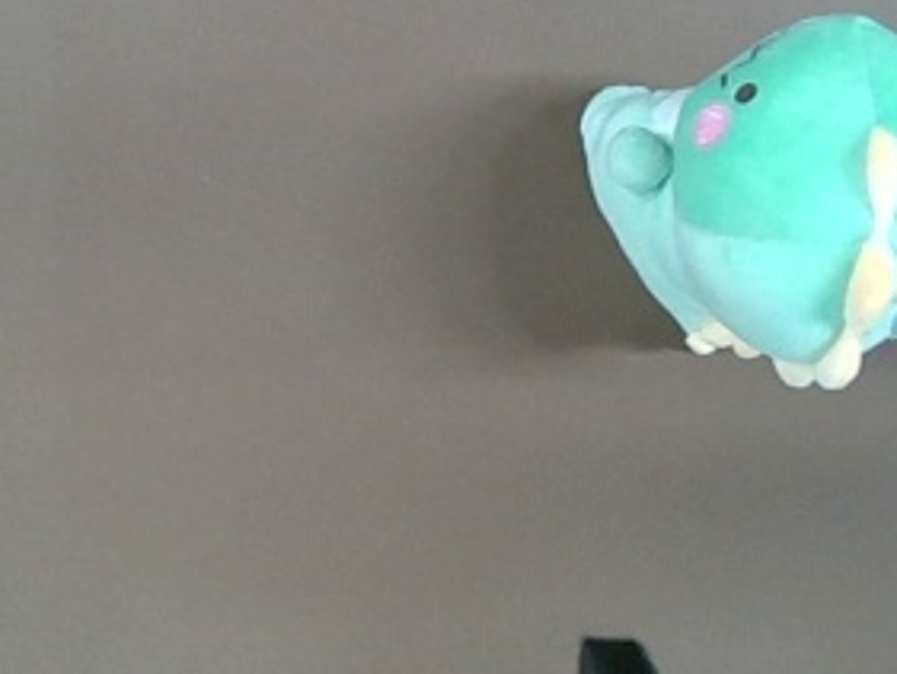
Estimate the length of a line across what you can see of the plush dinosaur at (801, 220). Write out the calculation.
True size ≈ 12.0 cm
Edge pixels: (745, 55), (855, 375)
Size in pixels = √((855 - 745)² + (375 - 55)²) = 338 px
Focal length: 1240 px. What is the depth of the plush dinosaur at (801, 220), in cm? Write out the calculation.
Distance from the camera = focal length × true size / size in pixels = 1240 × 12.0 / 338 = 44.0 cm
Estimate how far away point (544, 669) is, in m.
0.635
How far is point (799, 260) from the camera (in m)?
0.424
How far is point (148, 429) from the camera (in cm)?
61.6
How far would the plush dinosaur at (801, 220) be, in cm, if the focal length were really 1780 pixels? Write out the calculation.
Distance from the camera = focal length × true size / size in pixels = 1780 × 12.0 / 338 = 63.2 cm
